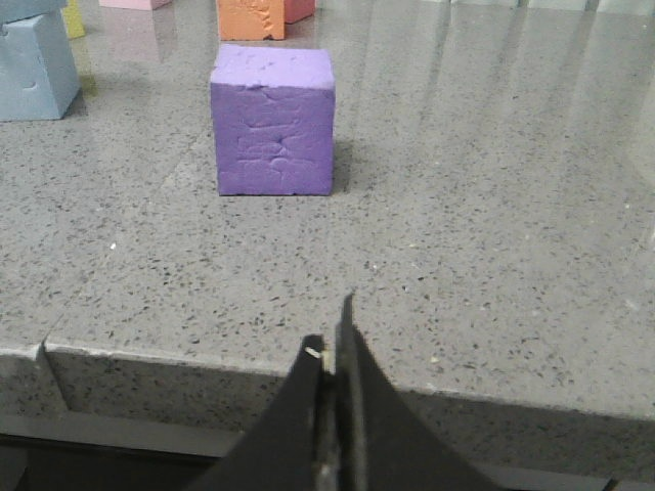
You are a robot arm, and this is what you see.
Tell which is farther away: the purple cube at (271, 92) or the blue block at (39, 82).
Farther: the blue block
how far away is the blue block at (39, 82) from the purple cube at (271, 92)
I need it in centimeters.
17.5 centimeters
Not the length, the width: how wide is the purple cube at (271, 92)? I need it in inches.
Something like 2.2 inches.
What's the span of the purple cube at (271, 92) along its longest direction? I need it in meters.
That's around 0.080 meters.
